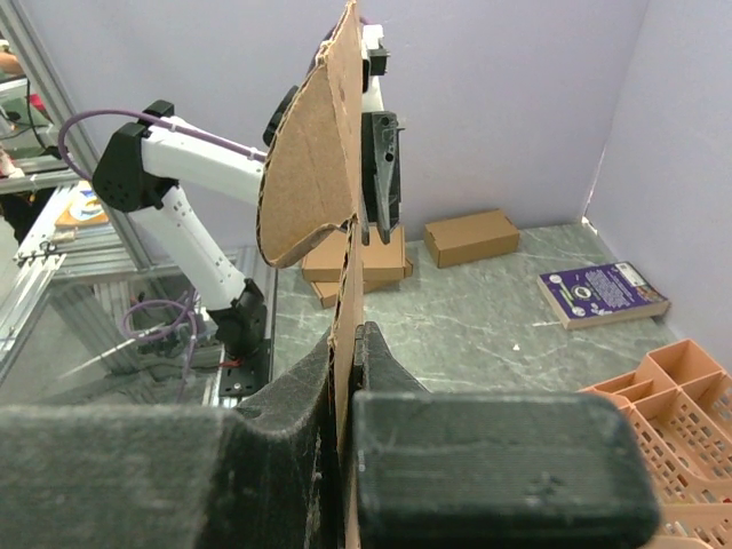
### Report the longest visible dimension of the purple book. A rough figure will do. Tell me briefly.
Around 202 millimeters long.

### What would the cardboard at [484, 235] measure tip to tip? A rough figure will do. Tell me briefly.
About 196 millimeters.

### The purple book is how far from the camera? A rough figure will do. Tell me briefly.
Depth: 853 millimeters.

### Work out how far the cardboard at [484, 235] is from the camera's viewpoint. A rough figure will do. Tell me briefly.
Maybe 952 millimeters.

